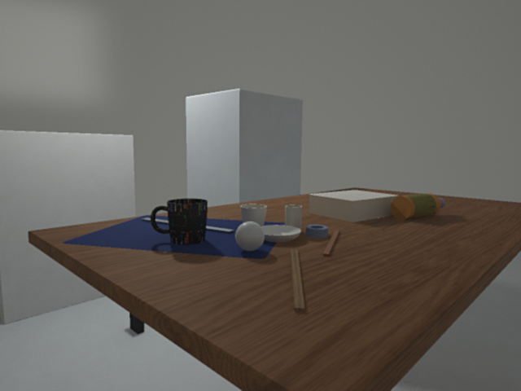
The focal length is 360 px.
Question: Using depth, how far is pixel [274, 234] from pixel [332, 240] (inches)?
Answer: 5.2 inches

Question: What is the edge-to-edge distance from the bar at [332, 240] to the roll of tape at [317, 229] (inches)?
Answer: 0.5 inches

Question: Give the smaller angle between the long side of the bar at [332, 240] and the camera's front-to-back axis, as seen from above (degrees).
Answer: 18 deg

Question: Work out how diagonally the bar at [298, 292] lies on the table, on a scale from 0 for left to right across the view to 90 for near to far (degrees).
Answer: 86 deg

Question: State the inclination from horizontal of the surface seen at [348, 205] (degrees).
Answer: 90 deg

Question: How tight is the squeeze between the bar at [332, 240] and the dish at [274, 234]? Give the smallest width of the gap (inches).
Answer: 2.6 inches

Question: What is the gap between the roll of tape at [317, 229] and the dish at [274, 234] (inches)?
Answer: 0.9 inches

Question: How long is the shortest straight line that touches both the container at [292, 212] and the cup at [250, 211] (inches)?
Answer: 1.8 inches

